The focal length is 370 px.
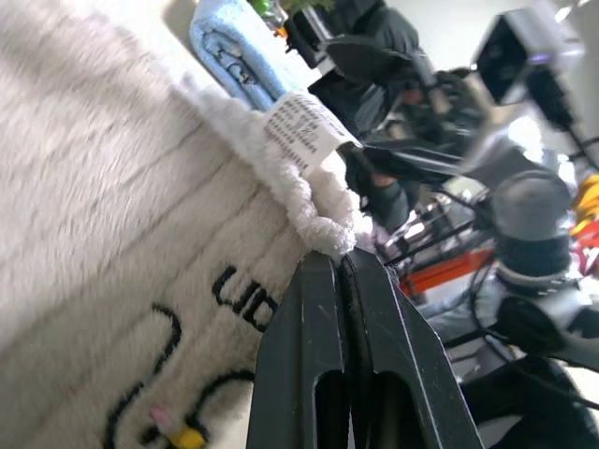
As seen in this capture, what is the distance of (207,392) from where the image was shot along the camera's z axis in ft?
0.287

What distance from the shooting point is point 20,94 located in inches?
3.94

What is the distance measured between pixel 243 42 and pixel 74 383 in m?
0.344

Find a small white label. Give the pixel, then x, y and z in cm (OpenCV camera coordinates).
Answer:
[304, 128], at (0.2, -3.4, 12.8)

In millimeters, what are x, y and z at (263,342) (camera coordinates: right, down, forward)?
(-6, 21, 67)

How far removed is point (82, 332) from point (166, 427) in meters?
0.028

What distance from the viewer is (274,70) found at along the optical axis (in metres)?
0.382

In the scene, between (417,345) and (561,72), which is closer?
(417,345)

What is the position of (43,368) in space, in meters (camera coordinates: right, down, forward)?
(-0.053, 0.030, 0.076)

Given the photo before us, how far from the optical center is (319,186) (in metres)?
0.115

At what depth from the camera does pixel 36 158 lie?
0.092 metres

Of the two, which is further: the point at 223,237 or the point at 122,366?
the point at 223,237

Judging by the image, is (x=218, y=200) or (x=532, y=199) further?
(x=532, y=199)

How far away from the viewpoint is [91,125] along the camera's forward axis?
0.344 feet

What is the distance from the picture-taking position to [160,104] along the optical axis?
12.5cm

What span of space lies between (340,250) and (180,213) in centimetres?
4.9

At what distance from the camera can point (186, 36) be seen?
35.2 cm

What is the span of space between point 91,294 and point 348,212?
69 mm
